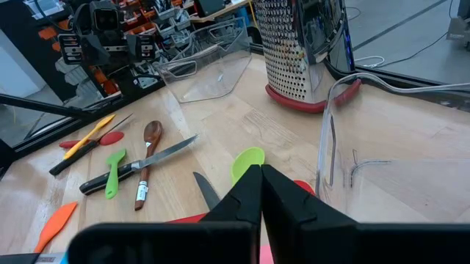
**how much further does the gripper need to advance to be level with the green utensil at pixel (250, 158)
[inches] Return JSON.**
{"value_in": 7.9}

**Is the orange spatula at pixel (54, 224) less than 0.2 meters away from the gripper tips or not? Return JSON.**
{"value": false}

